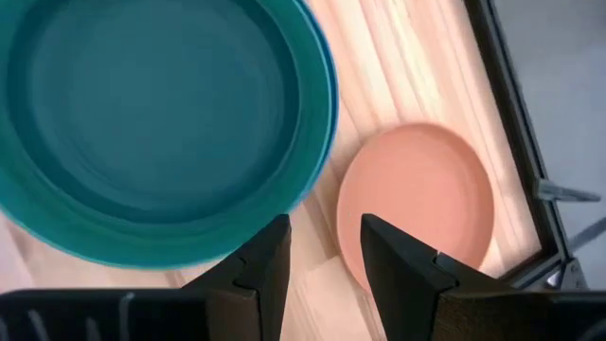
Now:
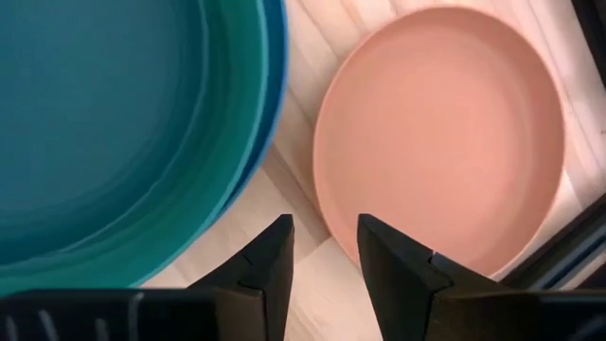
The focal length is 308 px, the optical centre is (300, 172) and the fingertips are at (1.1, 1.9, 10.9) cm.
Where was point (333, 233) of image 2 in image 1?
[343, 253]
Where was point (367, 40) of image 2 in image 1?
[381, 136]
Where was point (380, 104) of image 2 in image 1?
[382, 176]
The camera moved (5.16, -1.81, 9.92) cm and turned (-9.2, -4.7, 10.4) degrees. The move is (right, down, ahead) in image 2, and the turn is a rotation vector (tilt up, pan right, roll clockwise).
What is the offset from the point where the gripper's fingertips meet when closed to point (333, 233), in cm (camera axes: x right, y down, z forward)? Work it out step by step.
In image 1: (343, 253)
Lens distortion: small
Corrected for the turn = (343, 253) rotated by (9.2, 4.7, -10.4) degrees = (377, 192)
Shift in x = 377 - 333 = 44 px
Pixels from centre = 377 - 300 = 77 px
Depth = (focal length * move right - pixels from centre * move ahead) / shift = (308 * 5.16 - 77 * 9.92) / 44 = (1589.28 - 763.84) / 44 = 825.44 / 44 = 18.8 cm
Right of the camera = (x - centre x) * depth / focal length = (333 - 300) * 18.8 / 308 = 2.0 cm
Down from the camera = (y - centre y) * depth / focal length = (233 - 172) * 18.8 / 308 = 3.7 cm
Offset = (right, down, depth) - fingertips = (2.0, 3.7, 18.8) - (1.1, 1.9, 10.9) = (0.9, 1.8, 7.9) cm
Would closing now pinch that exact spot? no
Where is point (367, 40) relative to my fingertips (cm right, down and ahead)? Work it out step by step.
In image 1: (381, 136)
Lens distortion: small
Corrected for the turn = (381, 136) rotated by (9.2, 4.7, -10.4) degrees = (399, 66)
Shift in x = 399 - 367 = 32 px
Pixels from centre = 399 - 300 = 99 px
Depth = (focal length * move right - pixels from centre * move ahead) / shift = (308 * 5.16 - 99 * 9.92) / 32 = (1589.28 - 982.08) / 32 = 607.2 / 32 = 19.0 cm
Right of the camera = (x - centre x) * depth / focal length = (367 - 300) * 19.0 / 308 = 4.1 cm
Down from the camera = (y - centre y) * depth / focal length = (40 - 172) * 19.0 / 308 = -8.1 cm
Offset = (right, down, depth) - fingertips = (4.1, -8.1, 19.0) - (1.1, 1.9, 10.9) = (3.0, -10.0, 8.1) cm
Would closing now pinch that exact spot? no
